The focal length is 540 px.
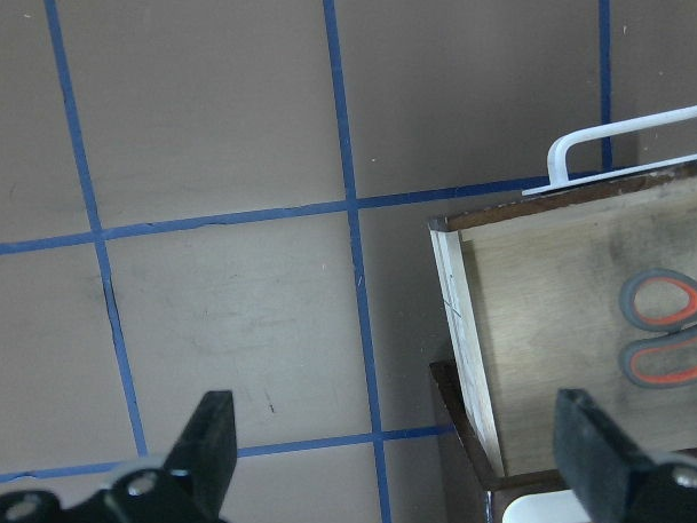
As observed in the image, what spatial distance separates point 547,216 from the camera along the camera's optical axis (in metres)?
0.387

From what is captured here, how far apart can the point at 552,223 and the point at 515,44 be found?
0.186 meters

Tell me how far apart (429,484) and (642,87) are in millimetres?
434

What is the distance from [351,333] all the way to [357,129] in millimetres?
192

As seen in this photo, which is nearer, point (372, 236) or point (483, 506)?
point (483, 506)

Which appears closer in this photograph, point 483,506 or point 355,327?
point 483,506

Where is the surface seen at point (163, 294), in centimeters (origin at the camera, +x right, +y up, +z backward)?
(-17.6, -3.2, -51.2)

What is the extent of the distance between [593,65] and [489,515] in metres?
0.388

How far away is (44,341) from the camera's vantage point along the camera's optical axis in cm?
51.9

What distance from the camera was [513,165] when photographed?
49.2 cm

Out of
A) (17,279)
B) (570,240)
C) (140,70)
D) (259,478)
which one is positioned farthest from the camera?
(259,478)

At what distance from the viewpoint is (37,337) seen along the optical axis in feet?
1.700

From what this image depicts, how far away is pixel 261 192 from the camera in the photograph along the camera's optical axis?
0.495 metres

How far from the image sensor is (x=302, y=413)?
1.753 feet

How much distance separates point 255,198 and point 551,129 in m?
0.278

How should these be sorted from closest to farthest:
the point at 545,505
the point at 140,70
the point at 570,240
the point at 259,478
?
1. the point at 545,505
2. the point at 570,240
3. the point at 140,70
4. the point at 259,478

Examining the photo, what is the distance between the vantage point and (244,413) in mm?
534

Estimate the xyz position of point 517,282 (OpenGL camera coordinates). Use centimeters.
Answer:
(12.4, -1.5, -39.0)

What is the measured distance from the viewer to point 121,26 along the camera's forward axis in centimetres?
46.8

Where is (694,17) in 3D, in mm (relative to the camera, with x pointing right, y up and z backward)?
(307, 217, -470)

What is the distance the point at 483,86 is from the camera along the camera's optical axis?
0.479 metres

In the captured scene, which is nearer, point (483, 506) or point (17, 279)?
point (483, 506)

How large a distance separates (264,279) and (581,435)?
409mm
